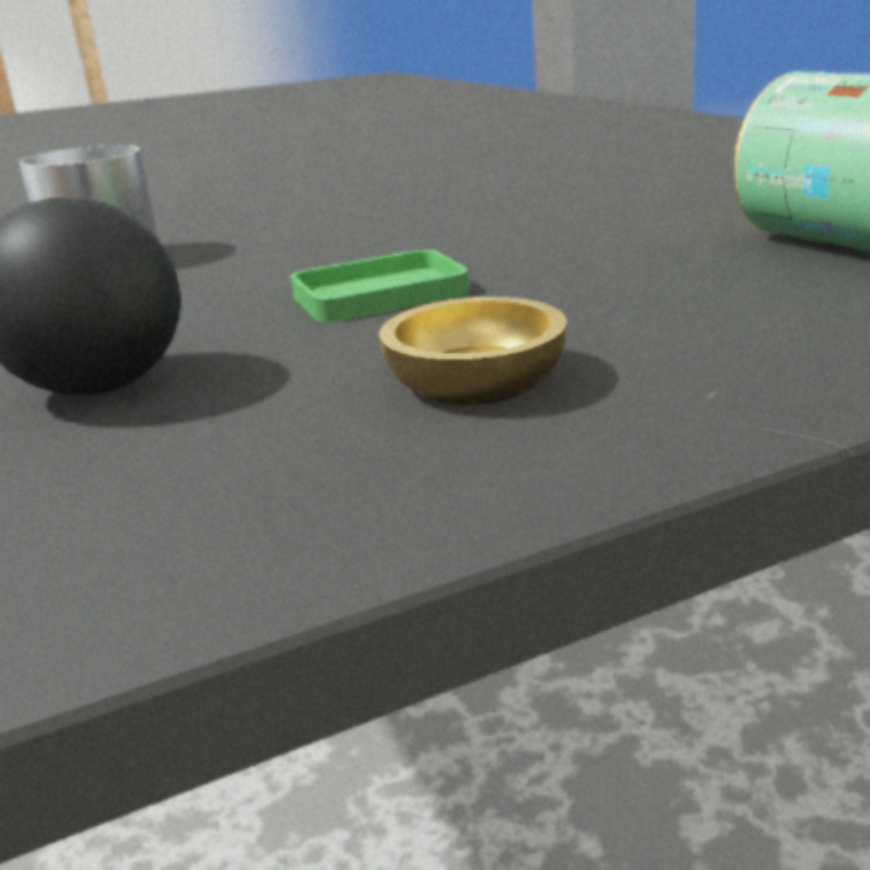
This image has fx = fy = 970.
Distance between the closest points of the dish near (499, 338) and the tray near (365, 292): 0.06 metres
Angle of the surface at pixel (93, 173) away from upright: 0 degrees
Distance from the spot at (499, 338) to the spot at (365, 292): 0.08 metres
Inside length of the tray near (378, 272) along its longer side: 0.06 metres
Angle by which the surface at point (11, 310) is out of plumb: 12 degrees
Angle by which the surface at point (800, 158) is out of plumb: 11 degrees
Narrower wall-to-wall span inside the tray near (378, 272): 0.05 metres
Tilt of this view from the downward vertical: 65 degrees
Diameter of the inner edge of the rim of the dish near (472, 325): 0.05 metres
